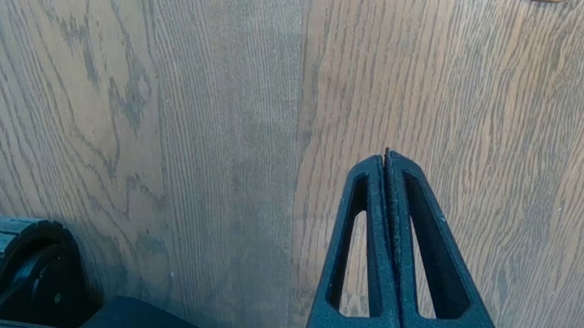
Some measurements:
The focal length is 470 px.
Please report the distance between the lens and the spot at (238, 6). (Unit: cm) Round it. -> approximately 40 cm
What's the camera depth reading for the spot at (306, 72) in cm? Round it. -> approximately 41 cm
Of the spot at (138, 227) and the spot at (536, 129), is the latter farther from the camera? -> no
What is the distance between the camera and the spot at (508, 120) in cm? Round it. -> approximately 40 cm
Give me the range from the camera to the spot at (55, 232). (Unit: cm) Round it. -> approximately 49 cm
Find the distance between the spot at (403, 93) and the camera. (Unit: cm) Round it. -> approximately 40 cm
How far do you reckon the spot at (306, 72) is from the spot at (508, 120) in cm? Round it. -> approximately 18 cm
